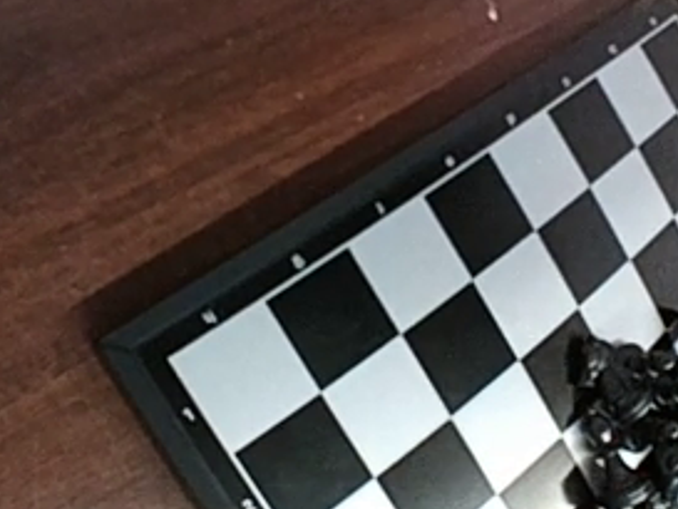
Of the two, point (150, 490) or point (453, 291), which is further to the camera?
point (453, 291)

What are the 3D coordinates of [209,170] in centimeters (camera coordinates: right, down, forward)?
(-4.0, -2.6, 25.7)

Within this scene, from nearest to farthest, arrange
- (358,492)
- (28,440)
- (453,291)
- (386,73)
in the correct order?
(28,440)
(358,492)
(453,291)
(386,73)

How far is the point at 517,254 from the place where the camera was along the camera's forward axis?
10.94 inches

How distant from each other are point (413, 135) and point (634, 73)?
10.0 centimetres

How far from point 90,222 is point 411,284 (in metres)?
0.099

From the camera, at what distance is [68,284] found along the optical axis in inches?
9.25

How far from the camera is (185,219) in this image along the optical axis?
252 millimetres

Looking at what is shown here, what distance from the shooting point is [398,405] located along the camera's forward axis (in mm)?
253

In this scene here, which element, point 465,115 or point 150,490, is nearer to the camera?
point 150,490

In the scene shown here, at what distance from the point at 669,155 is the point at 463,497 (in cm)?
15.8

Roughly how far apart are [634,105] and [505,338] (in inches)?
4.39

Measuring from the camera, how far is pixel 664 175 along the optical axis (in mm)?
312

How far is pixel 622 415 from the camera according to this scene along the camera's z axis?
27.4 centimetres

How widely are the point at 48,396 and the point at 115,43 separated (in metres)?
0.110

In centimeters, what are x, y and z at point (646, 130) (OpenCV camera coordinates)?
(12.1, -4.7, 31.2)

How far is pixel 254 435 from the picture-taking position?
235mm

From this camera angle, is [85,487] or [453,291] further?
[453,291]

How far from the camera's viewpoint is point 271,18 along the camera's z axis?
0.273 meters

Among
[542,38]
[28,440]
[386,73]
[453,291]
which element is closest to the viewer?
[28,440]

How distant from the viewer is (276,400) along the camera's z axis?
9.39 inches

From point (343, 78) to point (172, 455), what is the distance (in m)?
0.137

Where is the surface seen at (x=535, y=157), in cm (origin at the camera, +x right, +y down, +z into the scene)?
(6.9, -3.3, 28.7)
